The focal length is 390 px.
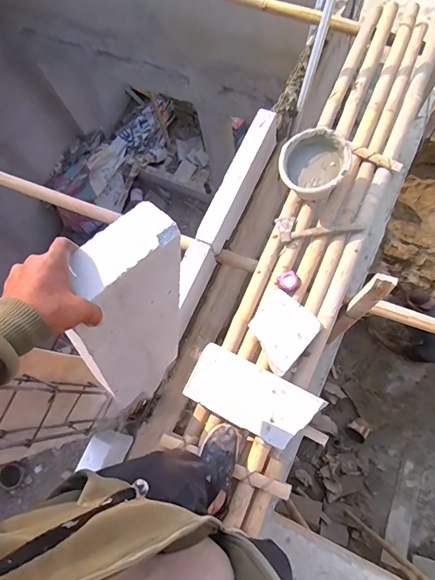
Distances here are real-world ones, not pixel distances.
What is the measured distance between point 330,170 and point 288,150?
17.7 cm

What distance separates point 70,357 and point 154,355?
0.204 m

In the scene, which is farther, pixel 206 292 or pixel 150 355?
pixel 206 292

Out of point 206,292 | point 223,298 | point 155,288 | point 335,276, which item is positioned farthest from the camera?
point 223,298

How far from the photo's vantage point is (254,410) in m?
1.305

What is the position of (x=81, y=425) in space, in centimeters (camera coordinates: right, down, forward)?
(-34.9, 34.7, 100.5)

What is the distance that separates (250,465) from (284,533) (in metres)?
0.884

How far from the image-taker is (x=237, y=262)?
1.633 meters

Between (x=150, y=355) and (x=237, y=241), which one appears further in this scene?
(x=237, y=241)

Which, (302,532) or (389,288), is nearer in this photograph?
(389,288)

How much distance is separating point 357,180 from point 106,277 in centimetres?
132.6

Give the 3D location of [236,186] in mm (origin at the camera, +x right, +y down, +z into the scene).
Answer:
(73, -396, 1496)

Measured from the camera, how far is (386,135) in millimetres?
1597

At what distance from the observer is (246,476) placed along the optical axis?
124.8 centimetres

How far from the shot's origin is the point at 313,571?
1.815 m

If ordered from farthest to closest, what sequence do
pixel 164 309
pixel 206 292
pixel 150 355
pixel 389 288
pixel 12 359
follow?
pixel 206 292 → pixel 389 288 → pixel 150 355 → pixel 164 309 → pixel 12 359

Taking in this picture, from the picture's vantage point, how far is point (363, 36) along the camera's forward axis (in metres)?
1.783

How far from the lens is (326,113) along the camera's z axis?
1.691 m

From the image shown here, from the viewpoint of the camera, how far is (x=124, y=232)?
1.804 feet

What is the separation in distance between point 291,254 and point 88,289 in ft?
3.656

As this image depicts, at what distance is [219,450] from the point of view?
4.093 feet

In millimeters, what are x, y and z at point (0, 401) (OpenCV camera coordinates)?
(-396, 203, 714)

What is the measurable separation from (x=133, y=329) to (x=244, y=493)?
33.06 inches
